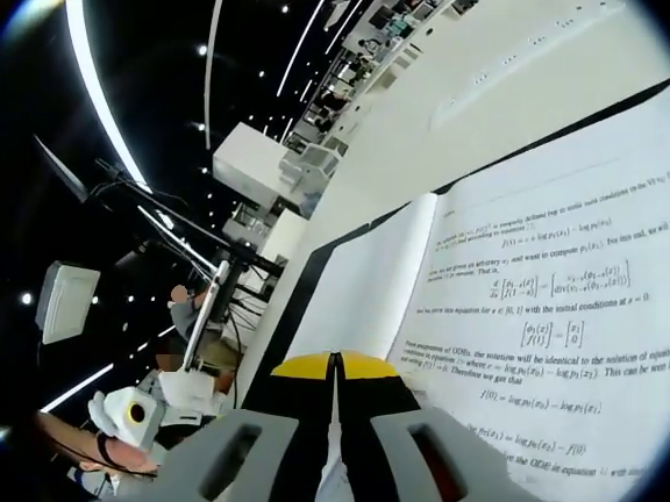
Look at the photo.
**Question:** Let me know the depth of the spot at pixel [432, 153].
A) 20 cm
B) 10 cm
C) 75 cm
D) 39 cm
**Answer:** A)

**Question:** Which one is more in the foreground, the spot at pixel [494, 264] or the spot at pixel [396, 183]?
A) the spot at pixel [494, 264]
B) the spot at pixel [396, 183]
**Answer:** A)

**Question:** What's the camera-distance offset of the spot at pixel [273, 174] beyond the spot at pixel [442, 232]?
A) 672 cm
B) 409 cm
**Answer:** B)

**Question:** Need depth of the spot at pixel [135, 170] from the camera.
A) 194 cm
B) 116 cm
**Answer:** A)

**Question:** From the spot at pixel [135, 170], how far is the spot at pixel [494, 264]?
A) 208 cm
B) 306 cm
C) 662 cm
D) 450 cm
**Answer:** B)

